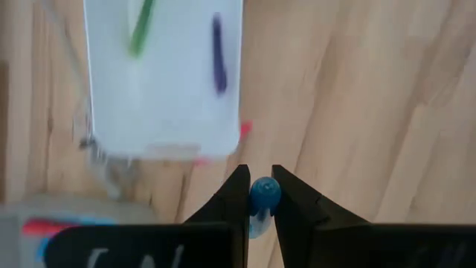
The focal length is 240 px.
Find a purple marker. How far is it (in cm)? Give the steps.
Pixel: (219, 65)
Endpoints: (214, 15), (221, 93)
Size in the image = √((221 - 214)² + (93 - 15)²) = 78 px
Actual size ≈ 9.1 cm
Distance from the camera = focal length × actual size / size in the image = 240 × 9.1 / 78 = 28.0 cm
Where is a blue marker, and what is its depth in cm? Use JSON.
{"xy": [265, 193], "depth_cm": 8.1}
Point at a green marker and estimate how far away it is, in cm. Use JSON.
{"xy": [141, 30], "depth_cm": 27.9}
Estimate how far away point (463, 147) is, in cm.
33.6
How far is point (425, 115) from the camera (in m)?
0.32
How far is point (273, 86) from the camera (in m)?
0.31
